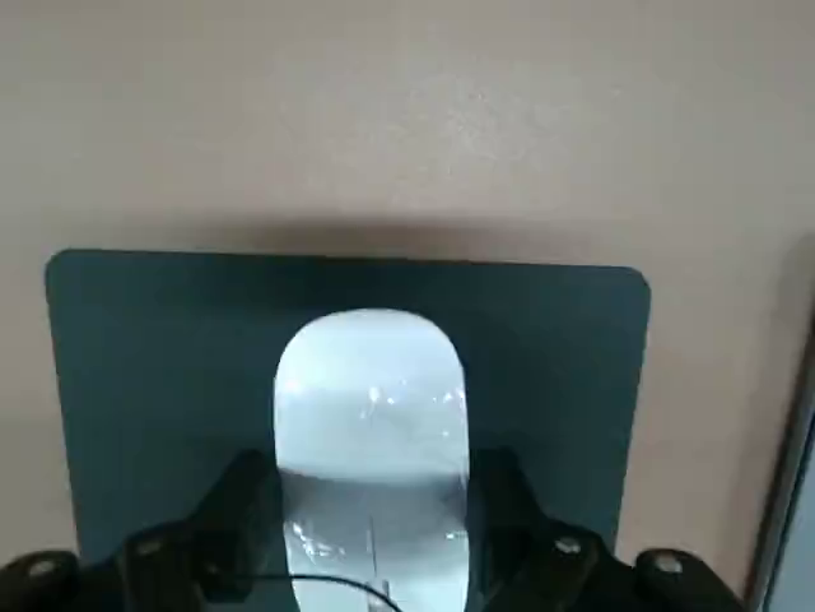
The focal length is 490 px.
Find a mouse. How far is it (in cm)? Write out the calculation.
Location: (371, 397)
Opposite edges: (371, 309), (371, 585)
Apparent size = 585 − 309 = 276 px
Physical size ≈ 8.0 cm
Depth = focal length × physical size / apparent size = 490 × 8.0 / 276 = 14.2 cm
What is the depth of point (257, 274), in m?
0.171
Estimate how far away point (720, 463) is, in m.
0.188
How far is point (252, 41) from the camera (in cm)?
15.6
